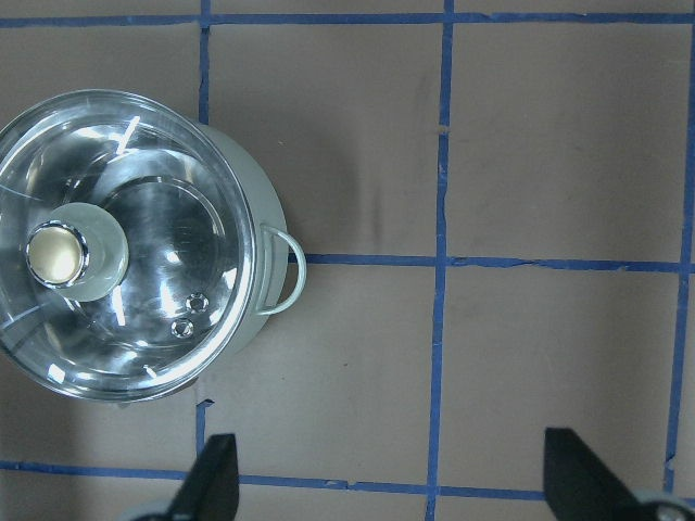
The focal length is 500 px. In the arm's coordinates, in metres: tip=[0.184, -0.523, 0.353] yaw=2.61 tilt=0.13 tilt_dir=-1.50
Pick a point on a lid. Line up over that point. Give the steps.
Lid: at (112, 151)
Where the gripper would land: (389, 315)
Gap right in the picture ≈ -0.239 m
Gap up in the picture ≈ 0.158 m
Picture right, in the arm's axes = (cos(yaw), sin(yaw)) = (cos(2.61), sin(2.61)) = (-0.862, 0.507)
Picture up, in the arm's axes = (-sin(yaw), cos(yaw)) = (-0.507, -0.862)
Move = gap right × picture right + gap up × picture up = -0.239 × (-0.862, 0.507) + 0.158 × (-0.507, -0.862) = (0.126, -0.257) m
Target = tip + move = (0.184, -0.523) + (0.126, -0.257) = (0.310, -0.780) m
Length of the move = √(0.126² + (-0.257)²) = 0.286 m
Lined up before the move (within 0.02 m)? 0.286 ≥ 0.02, so no
